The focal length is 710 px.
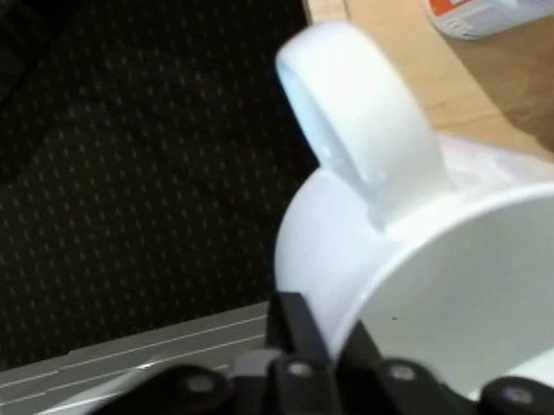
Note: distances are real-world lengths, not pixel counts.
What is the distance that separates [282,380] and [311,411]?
0.043 feet

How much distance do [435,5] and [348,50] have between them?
0.253 meters

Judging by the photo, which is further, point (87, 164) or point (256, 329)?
point (87, 164)

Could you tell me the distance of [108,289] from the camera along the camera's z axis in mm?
1132

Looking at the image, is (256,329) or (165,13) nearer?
(256,329)

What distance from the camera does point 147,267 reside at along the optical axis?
113.5 centimetres

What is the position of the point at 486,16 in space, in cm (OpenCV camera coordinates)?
(9.5, -8.7, 34.9)

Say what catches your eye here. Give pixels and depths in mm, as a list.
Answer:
- white mug (539,277): 202 mm
- table (385,7): 403 mm

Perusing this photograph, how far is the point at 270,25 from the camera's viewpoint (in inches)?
43.96

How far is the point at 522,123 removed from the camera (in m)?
0.418

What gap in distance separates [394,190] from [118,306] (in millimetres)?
1040

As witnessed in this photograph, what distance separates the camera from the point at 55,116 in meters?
1.094

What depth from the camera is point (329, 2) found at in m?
0.400

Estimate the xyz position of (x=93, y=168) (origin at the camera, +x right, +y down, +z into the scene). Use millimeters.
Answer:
(-292, -64, 1109)

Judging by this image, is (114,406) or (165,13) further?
(165,13)

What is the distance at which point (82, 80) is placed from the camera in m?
1.094

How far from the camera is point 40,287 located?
1120 mm

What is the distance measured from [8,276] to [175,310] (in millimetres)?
281
